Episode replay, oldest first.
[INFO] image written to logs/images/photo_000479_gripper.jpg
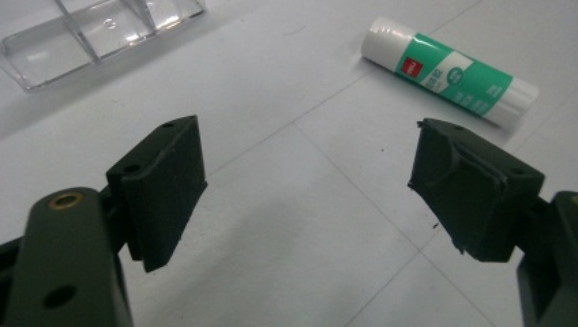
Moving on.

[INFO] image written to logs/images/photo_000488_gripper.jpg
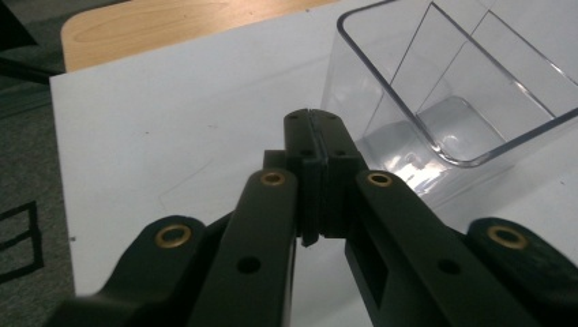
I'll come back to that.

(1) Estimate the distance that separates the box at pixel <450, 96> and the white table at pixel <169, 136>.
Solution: about 196 millimeters
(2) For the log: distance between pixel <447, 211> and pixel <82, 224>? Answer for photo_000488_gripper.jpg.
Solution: about 205 millimeters
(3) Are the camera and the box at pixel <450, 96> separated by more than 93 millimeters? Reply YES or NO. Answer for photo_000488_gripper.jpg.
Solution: YES
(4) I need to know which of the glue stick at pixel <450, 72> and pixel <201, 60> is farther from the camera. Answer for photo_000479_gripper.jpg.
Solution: pixel <201, 60>
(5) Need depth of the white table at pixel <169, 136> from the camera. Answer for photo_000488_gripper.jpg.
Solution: about 186 millimeters
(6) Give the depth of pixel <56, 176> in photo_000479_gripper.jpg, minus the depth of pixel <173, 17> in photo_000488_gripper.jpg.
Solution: -121 millimeters
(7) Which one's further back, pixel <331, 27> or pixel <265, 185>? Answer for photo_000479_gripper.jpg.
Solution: pixel <331, 27>
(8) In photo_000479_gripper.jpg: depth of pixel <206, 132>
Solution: about 161 millimeters
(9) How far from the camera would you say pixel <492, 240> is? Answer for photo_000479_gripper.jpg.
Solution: about 75 millimeters
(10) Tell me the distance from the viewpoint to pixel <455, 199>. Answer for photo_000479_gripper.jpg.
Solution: about 84 millimeters
